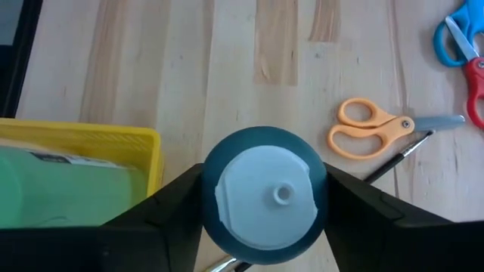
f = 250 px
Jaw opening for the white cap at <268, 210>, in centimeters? Approximately 2.7 cm.
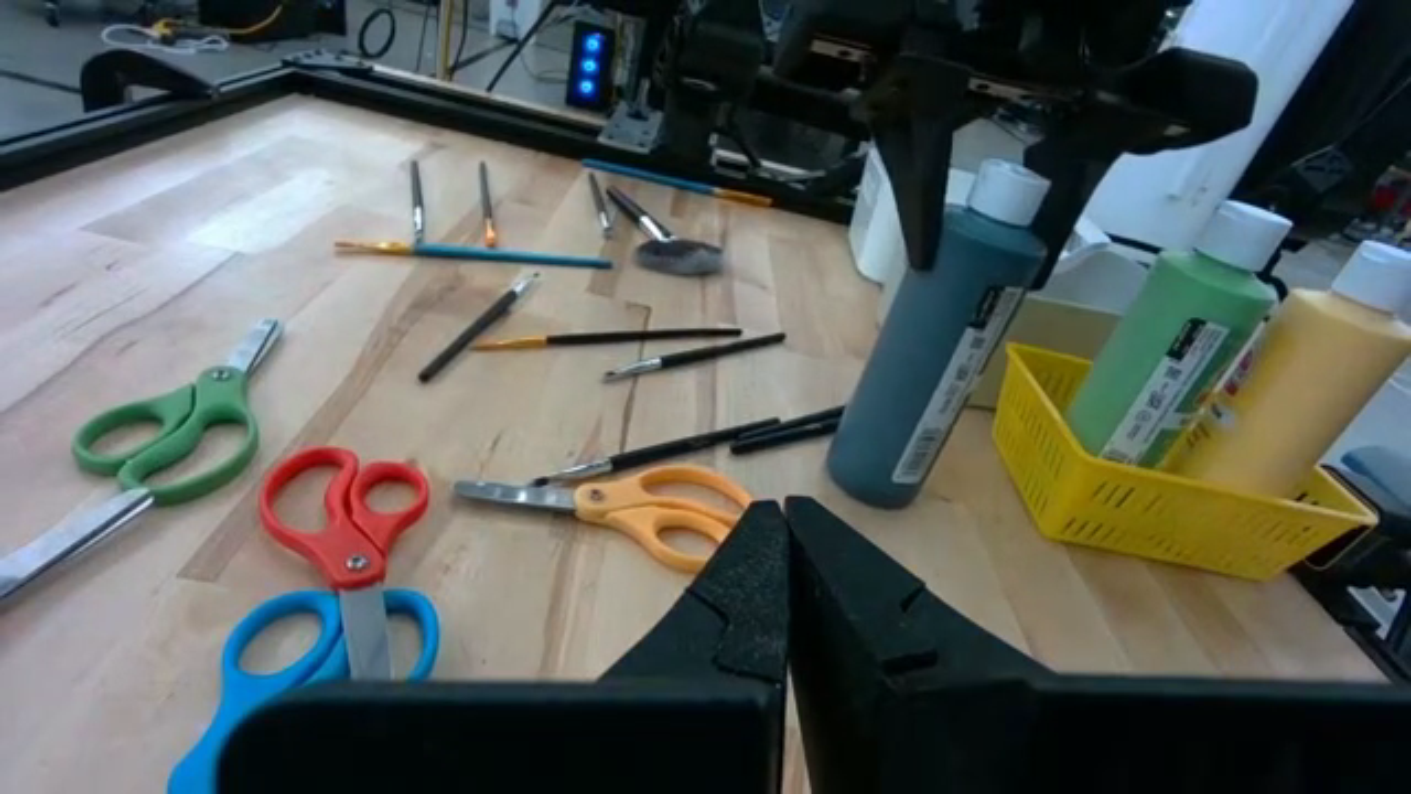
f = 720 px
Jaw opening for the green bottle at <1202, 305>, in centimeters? Approximately 4.6 cm.
